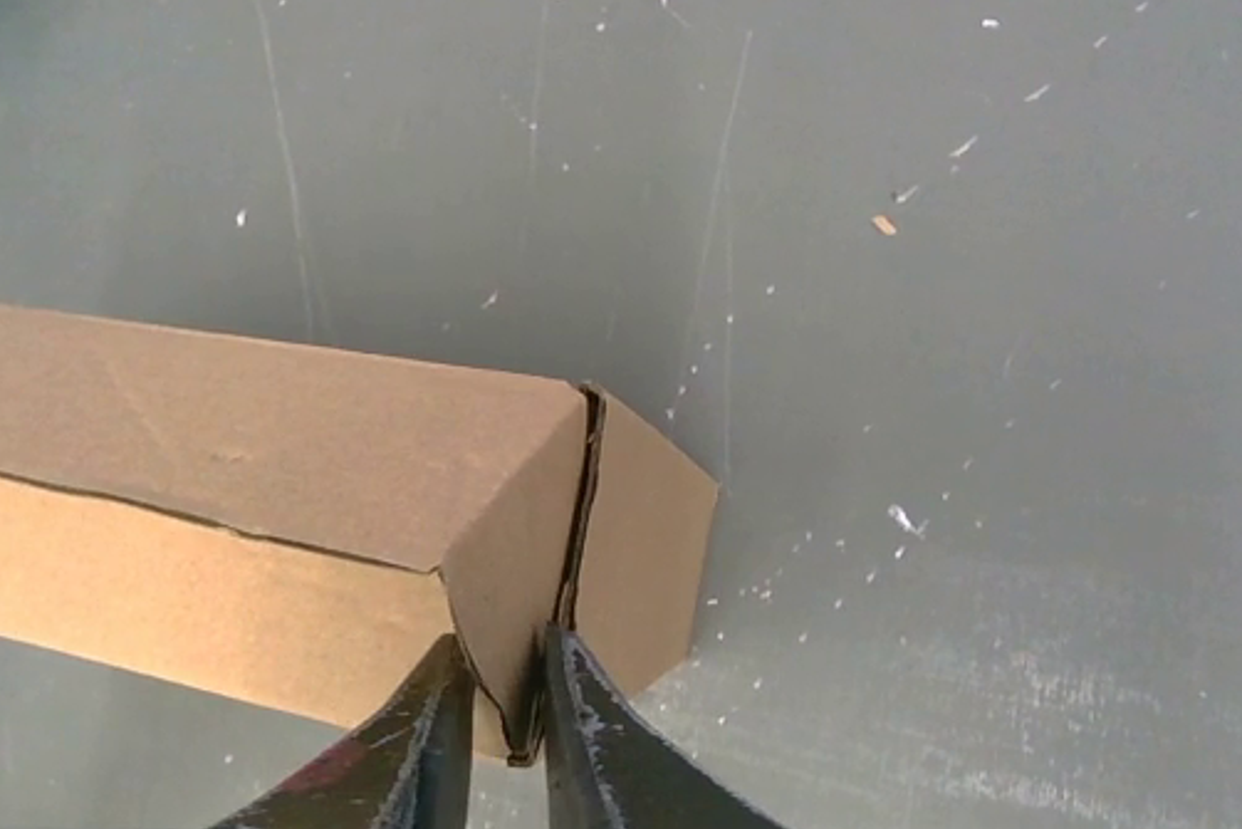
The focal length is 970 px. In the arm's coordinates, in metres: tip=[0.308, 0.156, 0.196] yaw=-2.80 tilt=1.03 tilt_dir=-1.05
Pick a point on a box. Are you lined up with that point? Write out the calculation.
Box: at (557, 513)
Where the gripper would land, going straight down: (520, 652)
Error right in the picture ≈ 0.002 m
Error up in the picture ≈ 0.024 m
Picture right, in the arm's axes = (cos(yaw), sin(yaw)) = (cos(-2.80), sin(-2.80)) = (-0.942, -0.335)
Picture up, in the arm's axes = (-sin(yaw), cos(yaw)) = (0.335, -0.942)
Move = error right × picture right + error up × picture up = 0.002 × (-0.942, -0.335) + 0.024 × (0.335, -0.942) = (0.006, -0.023) m
Goal = tip + move = (0.308, 0.156) + (0.006, -0.023) = (0.314, 0.133) m
Distance to move = √(0.006² + (-0.023)²) = 0.024 m
Lined up (within 0.02 m)? 0.024 ≥ 0.02, so no
